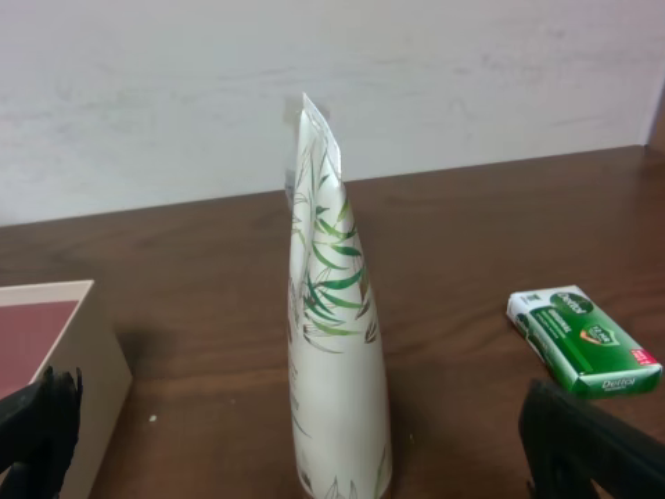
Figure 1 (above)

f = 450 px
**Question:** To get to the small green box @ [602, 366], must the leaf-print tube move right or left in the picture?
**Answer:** Right.

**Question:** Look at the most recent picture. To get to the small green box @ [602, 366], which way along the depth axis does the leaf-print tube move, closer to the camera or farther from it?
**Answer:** Farther.

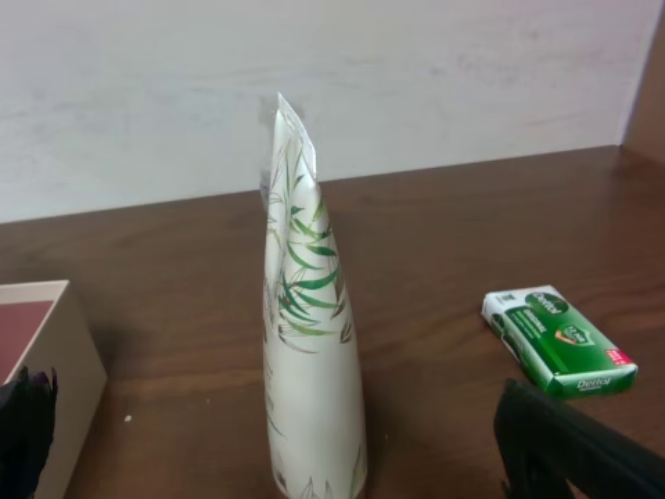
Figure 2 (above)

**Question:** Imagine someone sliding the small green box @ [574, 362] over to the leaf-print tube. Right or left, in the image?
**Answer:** Left.

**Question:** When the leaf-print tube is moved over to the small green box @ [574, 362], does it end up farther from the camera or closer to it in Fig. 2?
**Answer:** Farther.

